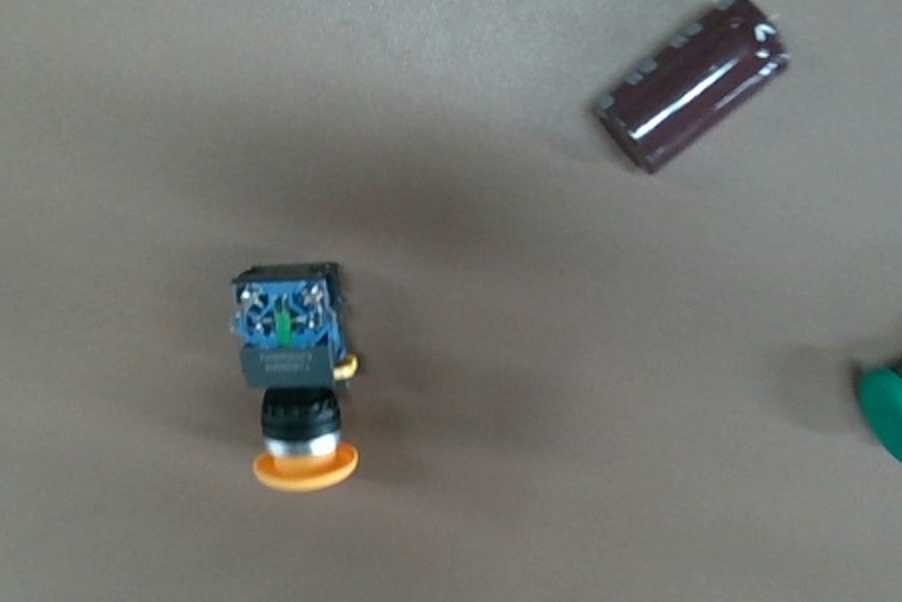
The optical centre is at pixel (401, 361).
- Along the camera axes (x right, y down, z forward), how far is the dark red cylinder from the camera in each direction? Give signed values in metres.
= 0.097, -0.092, 0.229
- how far is the green button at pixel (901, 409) from the camera along each axis (x right, y down, z forward)? give three numbers in metres.
= 0.174, 0.017, 0.267
